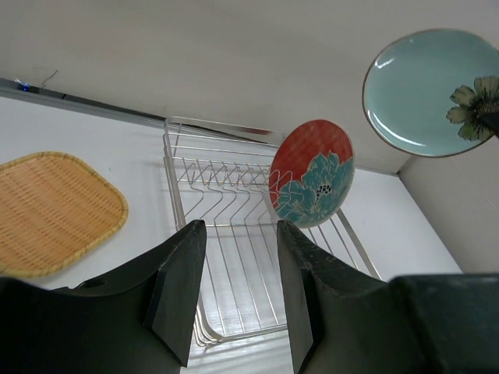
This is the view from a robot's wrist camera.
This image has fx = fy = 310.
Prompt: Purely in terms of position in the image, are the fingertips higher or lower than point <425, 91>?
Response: lower

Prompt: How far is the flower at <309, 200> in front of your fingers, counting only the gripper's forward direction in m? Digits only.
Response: 0.270

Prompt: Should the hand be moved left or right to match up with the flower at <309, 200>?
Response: right

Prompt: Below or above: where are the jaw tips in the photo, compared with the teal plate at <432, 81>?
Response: below

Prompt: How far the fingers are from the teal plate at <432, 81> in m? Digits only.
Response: 0.435

